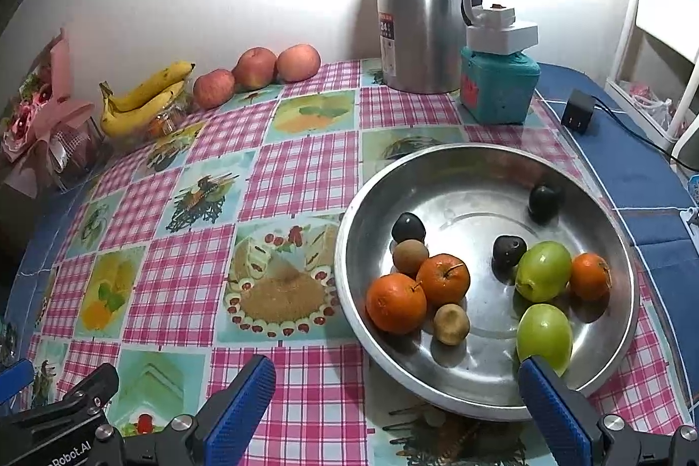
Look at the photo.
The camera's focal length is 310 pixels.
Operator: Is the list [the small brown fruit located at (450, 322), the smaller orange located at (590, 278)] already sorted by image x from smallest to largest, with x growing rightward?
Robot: yes
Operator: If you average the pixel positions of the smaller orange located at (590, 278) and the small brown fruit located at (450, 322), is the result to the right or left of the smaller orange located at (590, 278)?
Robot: left
